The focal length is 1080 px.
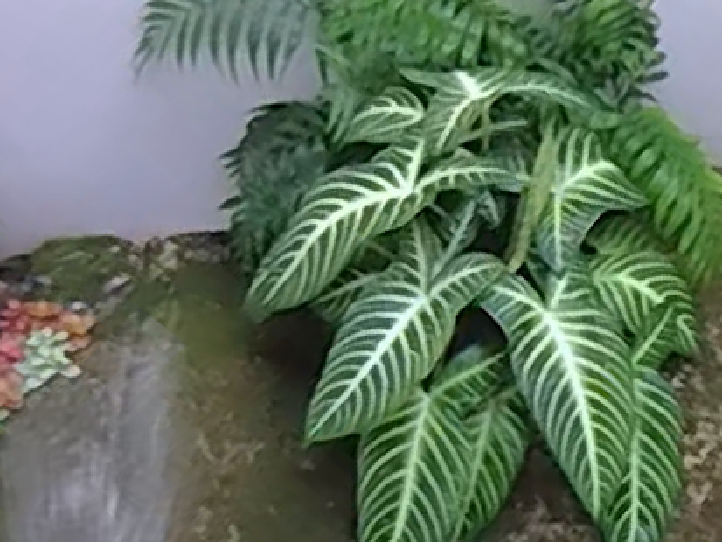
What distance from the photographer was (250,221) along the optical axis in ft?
5.33

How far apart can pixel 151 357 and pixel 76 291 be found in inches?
9.16

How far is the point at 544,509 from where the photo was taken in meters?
1.43

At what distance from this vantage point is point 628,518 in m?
1.35

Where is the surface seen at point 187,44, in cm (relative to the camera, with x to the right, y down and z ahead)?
(-23.3, -31.1, 156.1)

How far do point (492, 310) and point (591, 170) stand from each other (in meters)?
0.25

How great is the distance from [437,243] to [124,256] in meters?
0.67

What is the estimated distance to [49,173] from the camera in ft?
5.78

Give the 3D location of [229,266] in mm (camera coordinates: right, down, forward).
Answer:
(-213, -4, 1851)

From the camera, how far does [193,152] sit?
1833mm

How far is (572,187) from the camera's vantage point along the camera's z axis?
1.40 m

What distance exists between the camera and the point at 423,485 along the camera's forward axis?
138.4 centimetres

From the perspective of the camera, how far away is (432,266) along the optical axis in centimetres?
135.3

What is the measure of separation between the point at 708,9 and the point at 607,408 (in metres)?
0.73

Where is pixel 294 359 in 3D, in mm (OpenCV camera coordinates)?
(-92, 132, 1599)

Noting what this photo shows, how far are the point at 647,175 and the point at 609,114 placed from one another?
13.6 centimetres

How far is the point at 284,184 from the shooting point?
1.58 m
